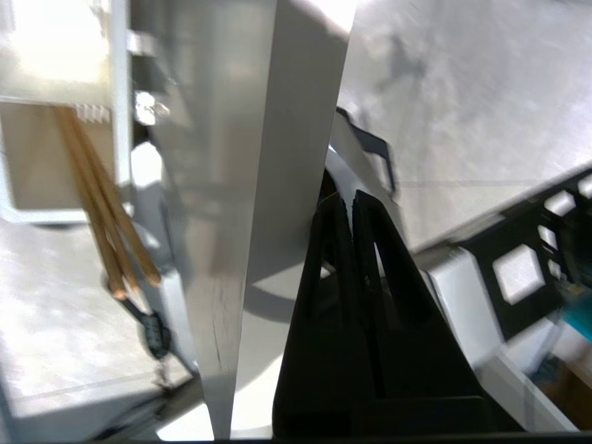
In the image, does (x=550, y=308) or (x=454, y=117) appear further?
(x=454, y=117)

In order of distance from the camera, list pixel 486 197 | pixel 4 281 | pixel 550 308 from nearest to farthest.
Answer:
1. pixel 550 308
2. pixel 4 281
3. pixel 486 197

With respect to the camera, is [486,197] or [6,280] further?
[486,197]

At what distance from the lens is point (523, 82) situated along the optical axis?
110.9 centimetres

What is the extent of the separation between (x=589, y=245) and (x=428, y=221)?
87.9 centimetres

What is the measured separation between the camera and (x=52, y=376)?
1075 millimetres

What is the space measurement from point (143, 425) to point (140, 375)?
84.5cm

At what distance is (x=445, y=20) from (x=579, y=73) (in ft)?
1.729

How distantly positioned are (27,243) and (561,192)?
100.7 cm

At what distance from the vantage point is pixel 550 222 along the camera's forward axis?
1.342ft

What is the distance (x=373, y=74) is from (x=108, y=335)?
0.949 m

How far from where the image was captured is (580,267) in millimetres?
404

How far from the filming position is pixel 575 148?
129.7cm

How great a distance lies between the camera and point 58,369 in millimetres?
1071

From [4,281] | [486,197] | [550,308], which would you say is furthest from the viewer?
[486,197]

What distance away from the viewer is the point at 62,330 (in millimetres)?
1025

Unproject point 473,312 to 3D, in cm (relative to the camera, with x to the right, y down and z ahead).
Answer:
(18.9, 9.7, 41.4)

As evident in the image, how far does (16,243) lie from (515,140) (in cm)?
135.3

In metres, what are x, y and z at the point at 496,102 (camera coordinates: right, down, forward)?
(0.574, -0.343, 1.114)

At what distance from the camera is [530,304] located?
1.429 ft

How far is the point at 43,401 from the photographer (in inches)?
43.40

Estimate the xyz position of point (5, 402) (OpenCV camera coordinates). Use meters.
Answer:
(-0.749, 0.467, 1.068)

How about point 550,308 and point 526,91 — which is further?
point 526,91
